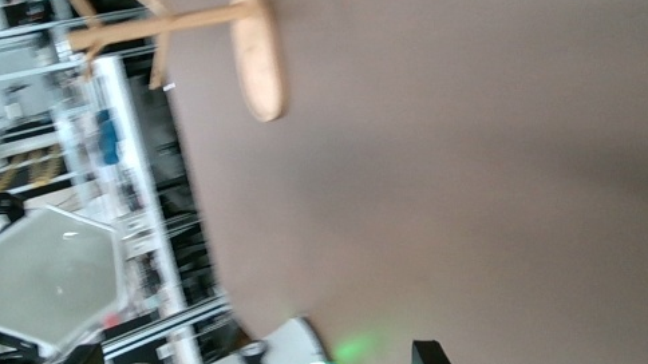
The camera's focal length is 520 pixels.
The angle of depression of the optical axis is 25°.
